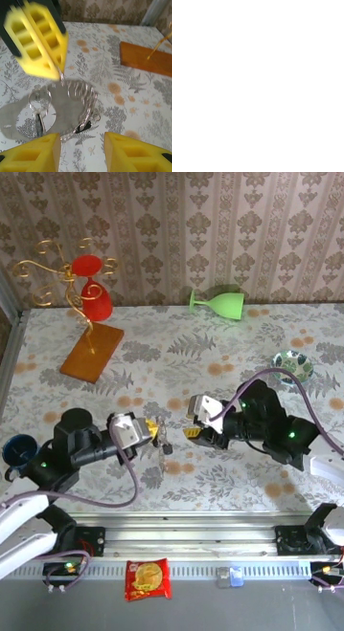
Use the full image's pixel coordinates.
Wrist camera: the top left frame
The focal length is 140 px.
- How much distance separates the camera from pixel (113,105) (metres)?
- 0.374 metres
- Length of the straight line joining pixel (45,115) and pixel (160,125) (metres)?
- 0.293 metres
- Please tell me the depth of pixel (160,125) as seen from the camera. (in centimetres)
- 36.7 centimetres
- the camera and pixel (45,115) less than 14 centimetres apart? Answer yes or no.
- no
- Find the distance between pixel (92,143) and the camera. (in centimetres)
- 30.2 centimetres
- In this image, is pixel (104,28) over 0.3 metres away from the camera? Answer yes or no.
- yes
